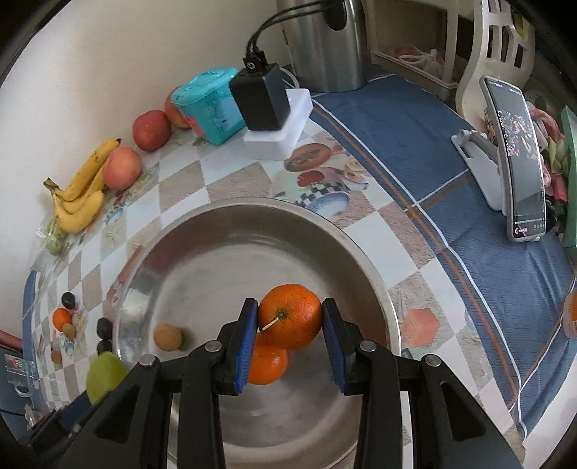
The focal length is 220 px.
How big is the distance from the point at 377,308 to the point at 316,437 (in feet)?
0.350

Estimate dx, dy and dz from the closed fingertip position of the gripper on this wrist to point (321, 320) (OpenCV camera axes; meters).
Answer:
(0.017, 0.003, -0.014)

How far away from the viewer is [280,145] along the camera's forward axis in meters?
0.209

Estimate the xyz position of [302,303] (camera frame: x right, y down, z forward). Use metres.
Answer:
(0.008, 0.029, 0.113)

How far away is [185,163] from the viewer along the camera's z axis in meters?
0.265

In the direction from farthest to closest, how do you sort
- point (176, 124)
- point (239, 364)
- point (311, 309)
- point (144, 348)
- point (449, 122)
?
1. point (176, 124)
2. point (449, 122)
3. point (144, 348)
4. point (311, 309)
5. point (239, 364)

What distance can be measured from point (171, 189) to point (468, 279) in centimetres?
33.5

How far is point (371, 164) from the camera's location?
20.1 centimetres

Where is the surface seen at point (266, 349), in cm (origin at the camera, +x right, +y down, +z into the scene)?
(-1.3, 6.3, 12.8)

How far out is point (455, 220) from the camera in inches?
6.27

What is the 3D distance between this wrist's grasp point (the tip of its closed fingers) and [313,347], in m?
0.045

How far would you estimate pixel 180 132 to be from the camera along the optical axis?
12.37 inches

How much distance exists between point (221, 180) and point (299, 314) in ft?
0.604

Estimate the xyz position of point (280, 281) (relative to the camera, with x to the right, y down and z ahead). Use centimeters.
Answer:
(-0.5, 2.7, 17.4)

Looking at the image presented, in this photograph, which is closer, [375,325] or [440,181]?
[375,325]

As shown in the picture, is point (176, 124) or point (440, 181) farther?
point (176, 124)

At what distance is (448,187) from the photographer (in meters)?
0.173

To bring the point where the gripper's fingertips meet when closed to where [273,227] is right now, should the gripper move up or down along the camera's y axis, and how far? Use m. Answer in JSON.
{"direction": "up", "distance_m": 0.053}

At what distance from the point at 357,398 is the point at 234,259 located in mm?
148

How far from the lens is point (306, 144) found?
230 millimetres

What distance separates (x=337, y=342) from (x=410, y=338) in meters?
0.091

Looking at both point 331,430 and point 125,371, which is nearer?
point 331,430

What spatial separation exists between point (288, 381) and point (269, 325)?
0.219ft

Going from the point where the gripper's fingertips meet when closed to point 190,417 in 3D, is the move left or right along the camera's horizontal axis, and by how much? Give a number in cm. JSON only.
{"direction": "left", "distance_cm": 2.8}

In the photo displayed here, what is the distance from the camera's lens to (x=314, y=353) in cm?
14.7

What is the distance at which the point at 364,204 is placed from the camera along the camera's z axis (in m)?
0.185

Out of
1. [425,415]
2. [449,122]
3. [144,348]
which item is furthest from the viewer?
[449,122]
